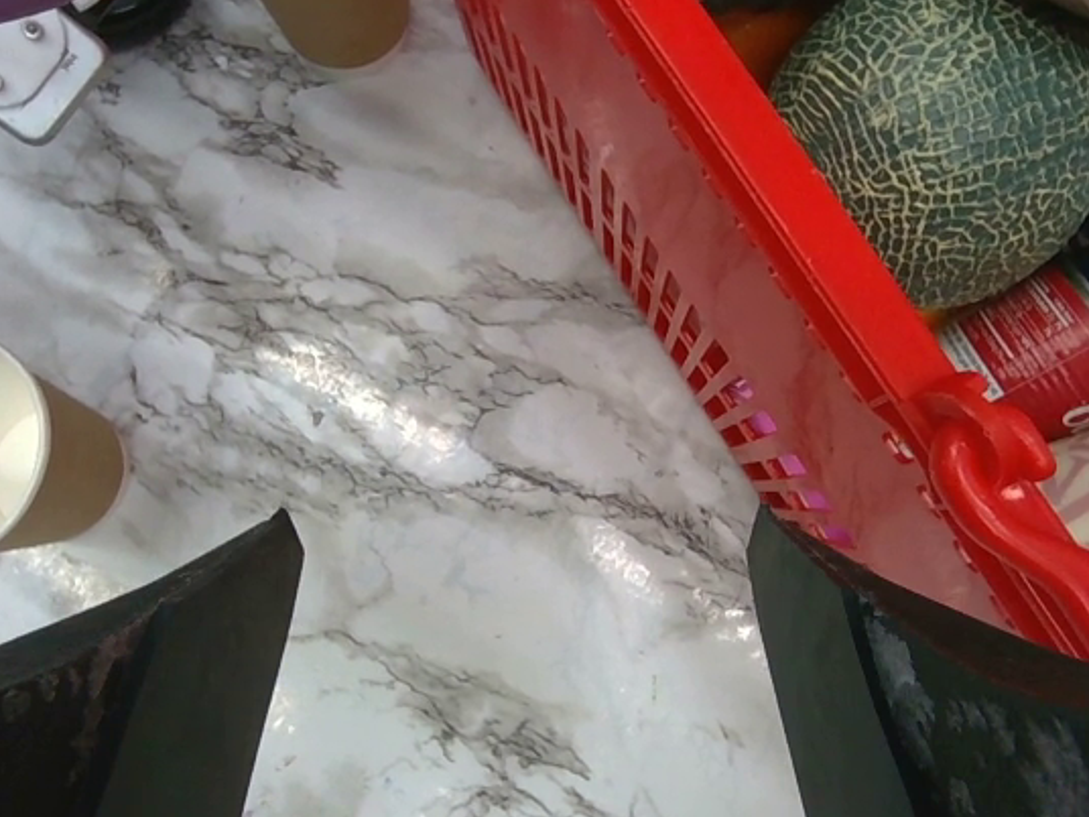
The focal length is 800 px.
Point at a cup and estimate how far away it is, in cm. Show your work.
Position in the image: (342, 13)
Edges: (266, 9), (409, 4)
Apparent size = √((409 - 266)² + (9 - 4)²) = 143 px
Physical size ≈ 6.6 cm
Distance = focal length × physical size / apparent size = 800 × 6.6 / 143 = 36.9 cm
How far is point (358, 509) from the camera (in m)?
0.38
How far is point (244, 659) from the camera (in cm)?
12.4
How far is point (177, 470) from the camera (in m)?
0.38
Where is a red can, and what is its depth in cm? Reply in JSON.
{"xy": [1051, 350], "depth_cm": 29.1}
